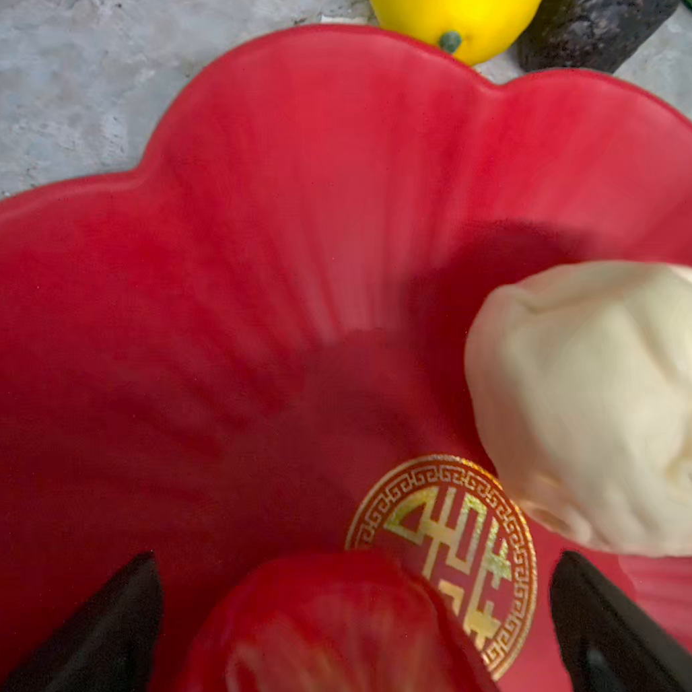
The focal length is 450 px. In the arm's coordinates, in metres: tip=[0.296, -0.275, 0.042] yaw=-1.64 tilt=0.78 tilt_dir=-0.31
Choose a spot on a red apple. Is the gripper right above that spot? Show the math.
Red apple: at (333, 631)
Where the gripper would land: (351, 574)
Error right in the image ≈ -0.009 m
Error up in the image ≈ -0.003 m
Image right, in the arm's axes = (cos(yaw), sin(yaw)) = (cos(-1.64), sin(-1.64)) = (-0.069, -0.998)
Image up, in the arm's axes = (-sin(yaw), cos(yaw)) = (0.998, -0.069)
Move = error right × image right + error up × image up = -0.009 × (-0.069, -0.998) + (-0.003) × (0.998, -0.069) = (-0.002, 0.009) m
Target = tip + move = (0.296, -0.275) + (-0.002, 0.009) = (0.294, -0.266) m
Length of the move = √((-0.002)² + 0.009²) = 0.009 m
Lined up (within 0.02 m)? 0.009 < 0.02, so yes
